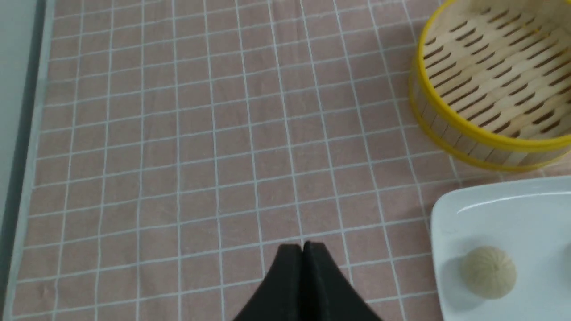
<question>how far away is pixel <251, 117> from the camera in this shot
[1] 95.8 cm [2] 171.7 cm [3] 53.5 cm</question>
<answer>3</answer>
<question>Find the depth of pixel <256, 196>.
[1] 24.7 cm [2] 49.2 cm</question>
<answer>2</answer>
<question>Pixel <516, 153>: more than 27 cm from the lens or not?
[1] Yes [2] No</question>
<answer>1</answer>
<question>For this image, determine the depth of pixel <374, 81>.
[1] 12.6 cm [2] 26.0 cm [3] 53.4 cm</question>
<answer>3</answer>
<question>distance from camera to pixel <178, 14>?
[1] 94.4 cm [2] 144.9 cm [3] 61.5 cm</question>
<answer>3</answer>
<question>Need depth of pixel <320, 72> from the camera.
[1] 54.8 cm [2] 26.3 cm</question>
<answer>1</answer>
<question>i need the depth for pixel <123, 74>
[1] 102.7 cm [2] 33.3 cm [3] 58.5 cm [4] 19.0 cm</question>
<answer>3</answer>
